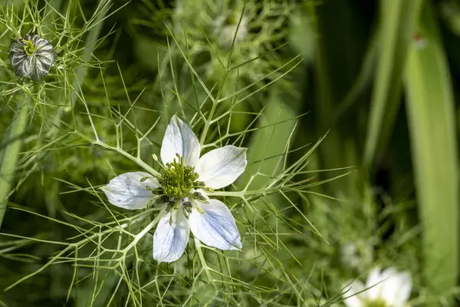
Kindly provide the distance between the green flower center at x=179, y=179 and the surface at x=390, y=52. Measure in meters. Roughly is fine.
I'd say 0.13 m.
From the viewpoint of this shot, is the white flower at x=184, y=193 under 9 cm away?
no
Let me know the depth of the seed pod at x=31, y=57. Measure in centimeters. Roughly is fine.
23 cm from the camera.
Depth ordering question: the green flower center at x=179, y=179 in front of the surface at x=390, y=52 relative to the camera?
yes
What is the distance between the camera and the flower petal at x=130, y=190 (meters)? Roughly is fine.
I'd say 0.23 m.
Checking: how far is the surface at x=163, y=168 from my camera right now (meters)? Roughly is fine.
About 0.23 m.
